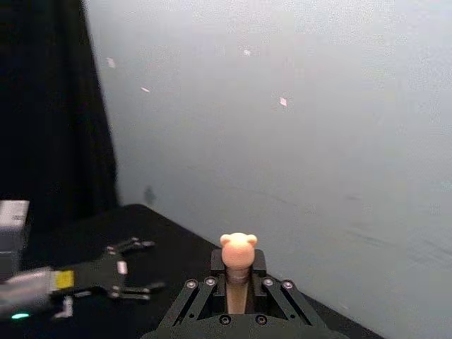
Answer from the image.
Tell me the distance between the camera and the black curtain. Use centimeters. 90.1 centimetres.
